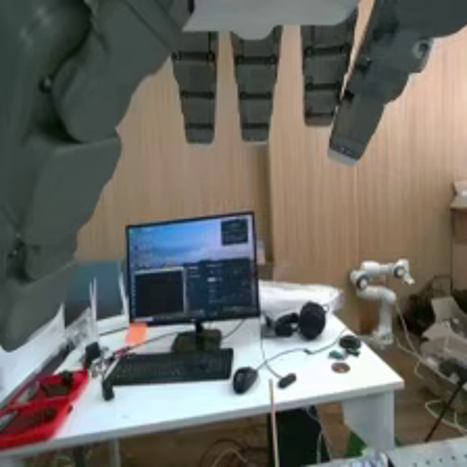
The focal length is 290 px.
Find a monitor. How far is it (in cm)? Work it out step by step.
Position in the image: (203, 269)
Opposite edges: (127, 274), (254, 266)
Apparent span = √((254 - 127)² + (274 - 266)²) = 127 px
True span ≈ 53.9 cm
Distance from the camera = focal length · true span / apparent span = 290 · 53.9 / 127 = 123.1 cm
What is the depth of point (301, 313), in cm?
117.6
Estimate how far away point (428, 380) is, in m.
2.122
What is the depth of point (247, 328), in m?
1.310
